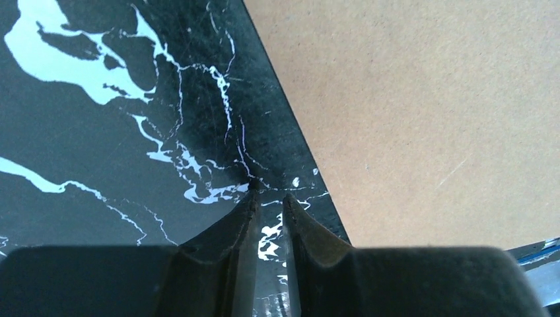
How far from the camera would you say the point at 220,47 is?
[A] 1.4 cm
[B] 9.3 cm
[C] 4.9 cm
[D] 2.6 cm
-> B
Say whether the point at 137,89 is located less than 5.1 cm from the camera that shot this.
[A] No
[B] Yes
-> A
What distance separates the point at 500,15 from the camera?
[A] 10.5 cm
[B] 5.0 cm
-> A
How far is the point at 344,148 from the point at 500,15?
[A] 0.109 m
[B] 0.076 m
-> B
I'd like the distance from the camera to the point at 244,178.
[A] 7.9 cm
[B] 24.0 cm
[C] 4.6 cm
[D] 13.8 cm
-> D
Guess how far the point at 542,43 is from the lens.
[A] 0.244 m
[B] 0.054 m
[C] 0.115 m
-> C
